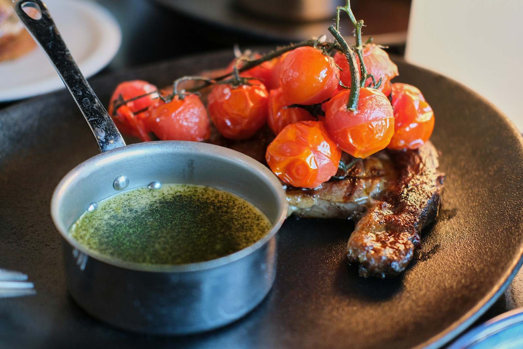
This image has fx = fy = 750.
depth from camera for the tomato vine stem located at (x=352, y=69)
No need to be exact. 289 mm
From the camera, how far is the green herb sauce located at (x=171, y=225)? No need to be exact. 286 mm
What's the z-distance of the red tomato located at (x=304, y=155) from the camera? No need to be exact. 299 mm
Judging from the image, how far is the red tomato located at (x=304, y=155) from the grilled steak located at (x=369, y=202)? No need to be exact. 44 mm
